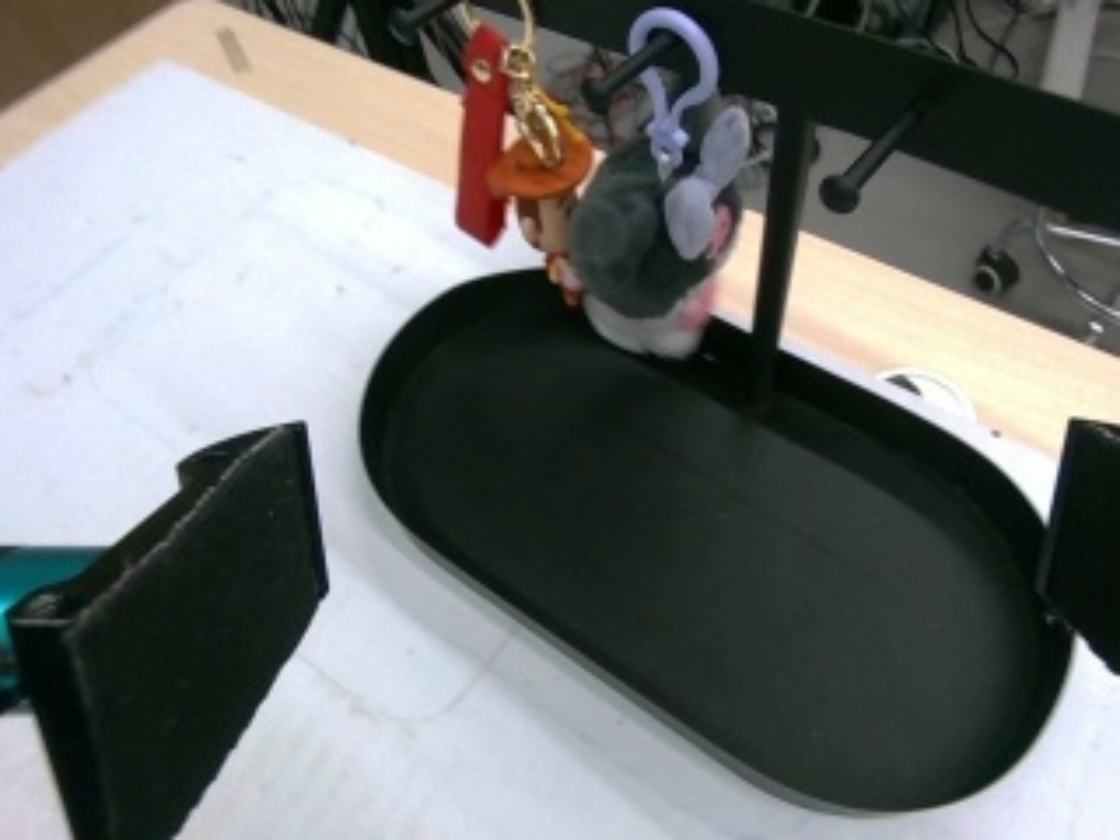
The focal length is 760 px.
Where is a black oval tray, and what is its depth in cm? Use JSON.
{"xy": [698, 579], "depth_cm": 30.6}
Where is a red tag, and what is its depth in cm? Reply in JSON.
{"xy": [481, 134], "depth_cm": 26.8}
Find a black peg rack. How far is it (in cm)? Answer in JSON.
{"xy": [943, 89], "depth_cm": 17.0}
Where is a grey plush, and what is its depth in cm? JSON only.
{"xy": [663, 236], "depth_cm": 25.0}
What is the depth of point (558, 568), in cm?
31.3
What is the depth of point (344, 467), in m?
0.348
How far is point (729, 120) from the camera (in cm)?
22.1
